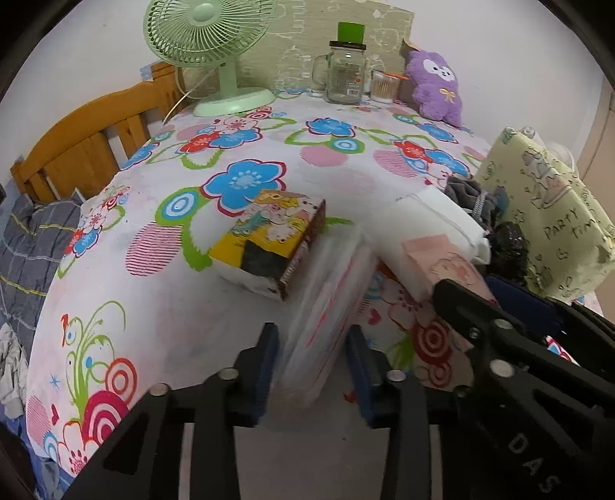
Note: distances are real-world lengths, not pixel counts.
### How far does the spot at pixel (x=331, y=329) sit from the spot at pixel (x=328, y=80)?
47.0 cm.

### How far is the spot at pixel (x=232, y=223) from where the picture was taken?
17.7 cm.

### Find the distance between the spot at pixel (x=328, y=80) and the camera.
35.8 cm.

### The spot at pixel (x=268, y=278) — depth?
12.3 cm.

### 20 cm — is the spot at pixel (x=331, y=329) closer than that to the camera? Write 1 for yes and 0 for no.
1

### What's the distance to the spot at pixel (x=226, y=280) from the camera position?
14.7 cm.

